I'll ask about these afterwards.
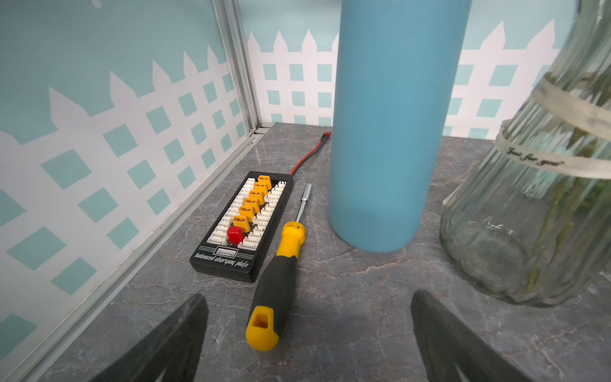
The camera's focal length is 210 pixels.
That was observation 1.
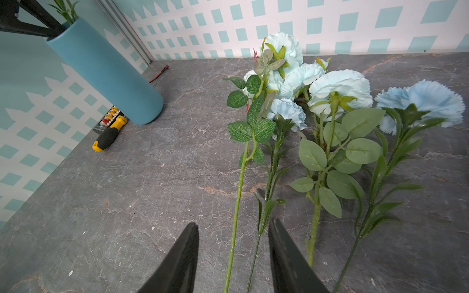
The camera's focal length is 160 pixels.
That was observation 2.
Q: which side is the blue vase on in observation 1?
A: right
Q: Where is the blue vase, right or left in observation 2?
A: left
